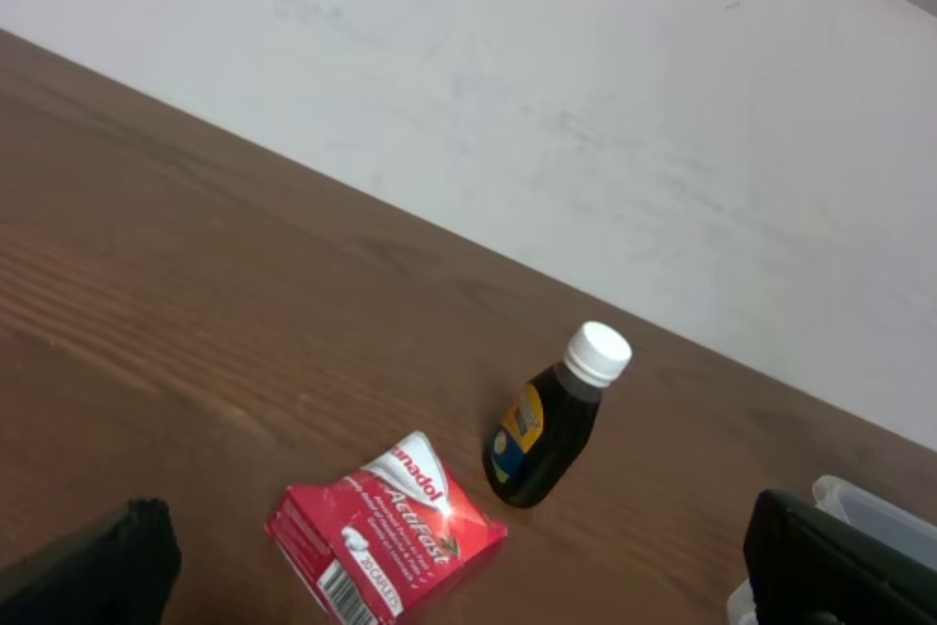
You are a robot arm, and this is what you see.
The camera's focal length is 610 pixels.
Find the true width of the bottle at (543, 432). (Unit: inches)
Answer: 1.6 in or so.
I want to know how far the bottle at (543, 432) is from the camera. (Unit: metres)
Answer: I'd say 0.322 m.
